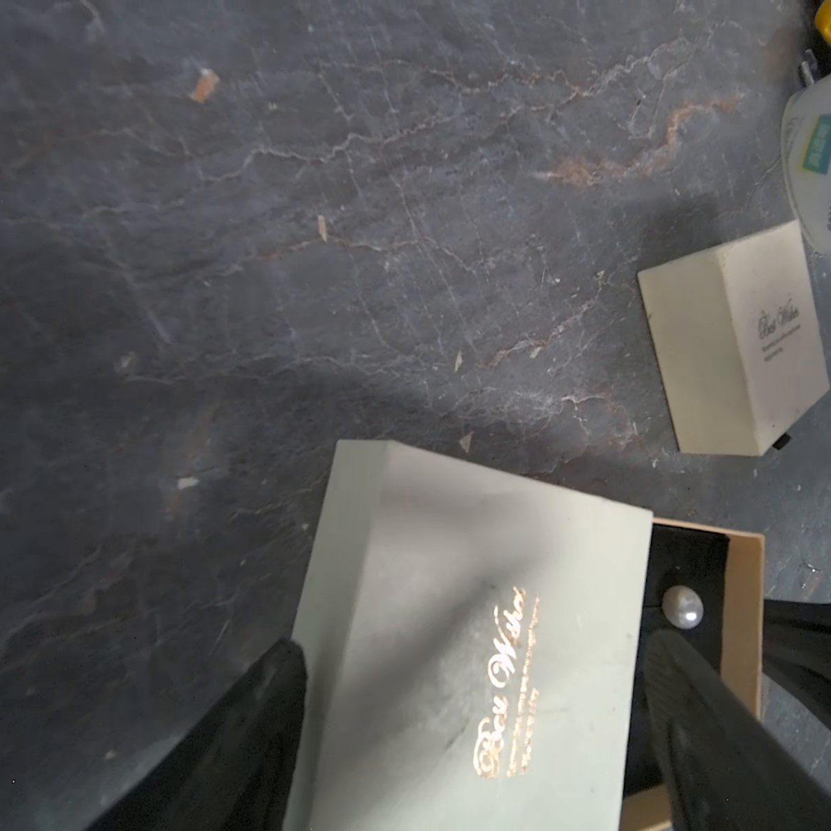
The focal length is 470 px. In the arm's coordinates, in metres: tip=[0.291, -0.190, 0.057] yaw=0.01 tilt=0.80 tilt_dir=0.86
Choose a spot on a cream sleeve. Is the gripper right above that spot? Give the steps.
Cream sleeve: pixel (452, 576)
Where the gripper would land: (451, 651)
Gap right in the image ≈ 0.000 m
Gap up in the image ≈ 0.015 m
Image right, in the arm's axes = (cos(yaw), sin(yaw)) = (cos(0.01), sin(0.01)) = (1.000, 0.010)
Image up, in the arm's axes = (-sin(yaw), cos(yaw)) = (-0.010, 1.000)
Move = gap right × image right + gap up × image up = 0.000 × (1.000, 0.010) + 0.015 × (-0.010, 1.000) = (0.000, 0.015) m
Target = tip + move = (0.291, -0.190) + (0.000, 0.015) = (0.291, -0.175) m
Distance to move = √(0.000² + 0.015²) = 0.015 m
Lined up (within 0.02 m)? 0.015 < 0.02, so yes
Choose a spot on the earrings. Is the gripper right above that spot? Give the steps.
Earrings: pixel (684, 607)
Where the gripper would land: (451, 651)
Gap right in the image ≈ 0.102 m
Gap up in the image ≈ -0.012 m (as if seen from straight overhead; perspective puts the point's pixel above the landing spot)
Image right, in the arm's axes = (cos(yaw), sin(yaw)) = (cos(0.01), sin(0.01)) = (1.000, 0.010)
Image up, in the arm's axes = (-sin(yaw), cos(yaw)) = (-0.010, 1.000)
Move = gap right × image right + gap up × image up = 0.102 × (1.000, 0.010) + (-0.012) × (-0.010, 1.000) = (0.102, -0.011) m
Target = tip + move = (0.291, -0.190) + (0.102, -0.011) = (0.393, -0.201) m
Distance to move = √(0.102² + (-0.011)²) = 0.103 m
Lined up (within 0.02 m)? 0.103 ≥ 0.02, so no
